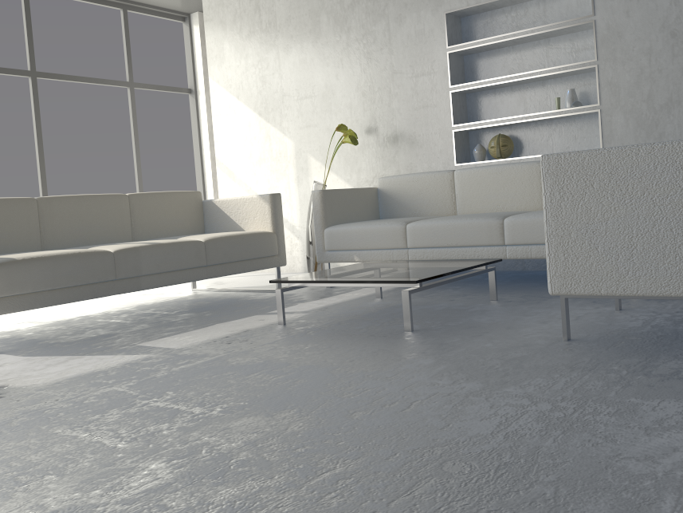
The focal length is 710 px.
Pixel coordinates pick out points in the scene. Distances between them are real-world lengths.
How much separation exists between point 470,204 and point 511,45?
1084mm

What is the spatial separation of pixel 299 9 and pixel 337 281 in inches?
121

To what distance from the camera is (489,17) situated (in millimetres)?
4559

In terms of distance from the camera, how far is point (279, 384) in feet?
6.51

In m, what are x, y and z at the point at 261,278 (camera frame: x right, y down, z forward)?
(-0.60, 0.16, 5.23)

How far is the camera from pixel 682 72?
12.3 feet

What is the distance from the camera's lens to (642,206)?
6.64ft

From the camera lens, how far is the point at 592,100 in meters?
4.23

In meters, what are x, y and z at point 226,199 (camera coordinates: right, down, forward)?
(-0.72, -0.36, 4.40)

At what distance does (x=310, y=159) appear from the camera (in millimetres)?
5282

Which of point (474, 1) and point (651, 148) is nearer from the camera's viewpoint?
point (651, 148)

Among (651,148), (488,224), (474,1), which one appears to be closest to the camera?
(651,148)

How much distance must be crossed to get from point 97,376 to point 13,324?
5.63 feet

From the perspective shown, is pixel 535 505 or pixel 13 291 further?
pixel 13 291

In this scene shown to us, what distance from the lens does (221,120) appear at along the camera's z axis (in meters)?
5.79

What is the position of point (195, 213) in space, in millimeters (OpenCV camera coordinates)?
(-925, -273, 4467)

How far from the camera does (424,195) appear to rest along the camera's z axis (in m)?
4.46

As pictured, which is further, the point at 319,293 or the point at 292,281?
the point at 319,293

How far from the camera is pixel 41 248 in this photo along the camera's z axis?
3642 millimetres

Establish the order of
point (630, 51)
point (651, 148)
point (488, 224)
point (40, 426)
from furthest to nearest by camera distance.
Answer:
point (630, 51), point (488, 224), point (651, 148), point (40, 426)

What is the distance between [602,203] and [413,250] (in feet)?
5.99

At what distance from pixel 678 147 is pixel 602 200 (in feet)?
0.82

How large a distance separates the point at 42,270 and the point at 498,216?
2168 mm
